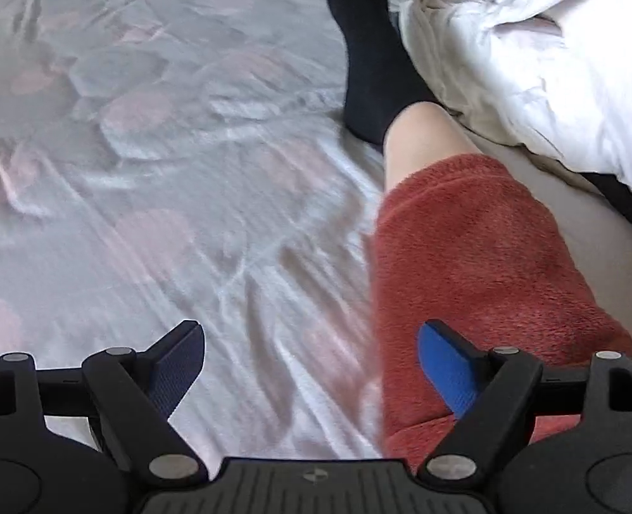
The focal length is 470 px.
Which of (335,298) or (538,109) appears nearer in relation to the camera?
(335,298)

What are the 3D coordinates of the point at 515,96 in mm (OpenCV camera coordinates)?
(220, -173, 464)

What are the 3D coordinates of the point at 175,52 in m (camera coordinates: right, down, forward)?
(-0.175, -0.250, 0.525)

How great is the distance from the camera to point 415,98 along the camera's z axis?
0.38 m

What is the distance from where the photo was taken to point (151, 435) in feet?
0.23

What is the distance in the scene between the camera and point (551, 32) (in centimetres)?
45.8

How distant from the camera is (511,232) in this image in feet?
0.87

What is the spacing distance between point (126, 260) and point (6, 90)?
35.2cm

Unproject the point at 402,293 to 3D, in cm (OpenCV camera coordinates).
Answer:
(5.1, 2.2, 27.6)

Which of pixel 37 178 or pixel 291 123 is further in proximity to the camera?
pixel 291 123

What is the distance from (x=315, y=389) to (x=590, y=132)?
36.8 centimetres

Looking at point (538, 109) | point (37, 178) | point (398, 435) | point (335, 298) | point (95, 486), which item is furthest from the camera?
point (538, 109)

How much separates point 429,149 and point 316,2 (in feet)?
1.42

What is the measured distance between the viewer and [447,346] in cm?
12.2

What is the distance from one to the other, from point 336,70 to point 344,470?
0.52 meters

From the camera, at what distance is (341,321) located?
0.32 metres

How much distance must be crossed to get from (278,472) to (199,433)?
8.51 inches

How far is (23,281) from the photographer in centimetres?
31.1

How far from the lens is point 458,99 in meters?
0.49

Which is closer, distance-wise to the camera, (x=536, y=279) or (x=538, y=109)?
(x=536, y=279)

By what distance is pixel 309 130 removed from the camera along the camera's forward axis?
44.6 cm

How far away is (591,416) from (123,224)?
35.7 cm

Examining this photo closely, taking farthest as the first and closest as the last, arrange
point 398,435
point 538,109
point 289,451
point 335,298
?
point 538,109 → point 335,298 → point 289,451 → point 398,435
